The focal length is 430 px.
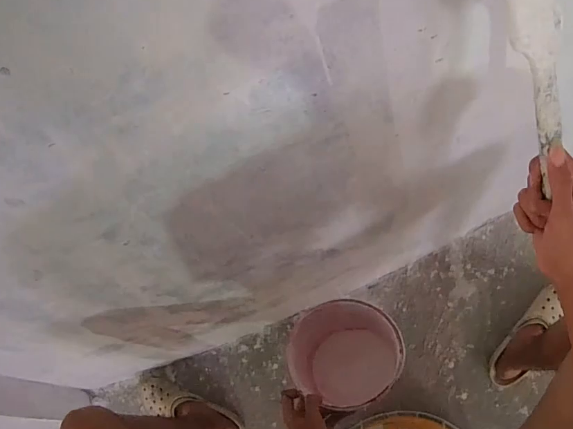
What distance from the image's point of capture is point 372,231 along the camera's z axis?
2.190 feet

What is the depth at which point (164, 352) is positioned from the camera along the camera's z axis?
876 mm

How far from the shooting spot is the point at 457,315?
86.7cm

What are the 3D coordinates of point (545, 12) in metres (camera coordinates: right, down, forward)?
(0.170, -0.132, 0.222)

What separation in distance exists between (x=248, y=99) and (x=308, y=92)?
5.3cm

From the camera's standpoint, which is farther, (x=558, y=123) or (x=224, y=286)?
(x=224, y=286)

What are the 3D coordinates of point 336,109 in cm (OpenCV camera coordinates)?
(4.5, -9.5, 37.7)

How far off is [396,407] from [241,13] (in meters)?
0.85

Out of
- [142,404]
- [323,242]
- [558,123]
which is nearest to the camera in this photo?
[558,123]

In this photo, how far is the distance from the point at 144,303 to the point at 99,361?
1.210 feet

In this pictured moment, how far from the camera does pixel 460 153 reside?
0.54 m

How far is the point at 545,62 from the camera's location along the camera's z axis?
0.799 ft

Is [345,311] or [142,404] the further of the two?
[142,404]

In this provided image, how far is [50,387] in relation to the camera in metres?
0.83

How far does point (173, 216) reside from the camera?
16.99 inches

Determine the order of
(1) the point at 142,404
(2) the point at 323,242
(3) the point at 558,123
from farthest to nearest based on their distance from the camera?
(1) the point at 142,404 > (2) the point at 323,242 > (3) the point at 558,123

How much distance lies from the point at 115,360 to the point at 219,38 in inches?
32.31

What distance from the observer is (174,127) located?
323mm

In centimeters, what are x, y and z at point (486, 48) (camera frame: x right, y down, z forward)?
(19.5, -16.2, 36.5)

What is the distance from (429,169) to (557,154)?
0.27m

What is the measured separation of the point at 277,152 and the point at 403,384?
26.01 inches

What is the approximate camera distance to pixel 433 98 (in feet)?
1.35
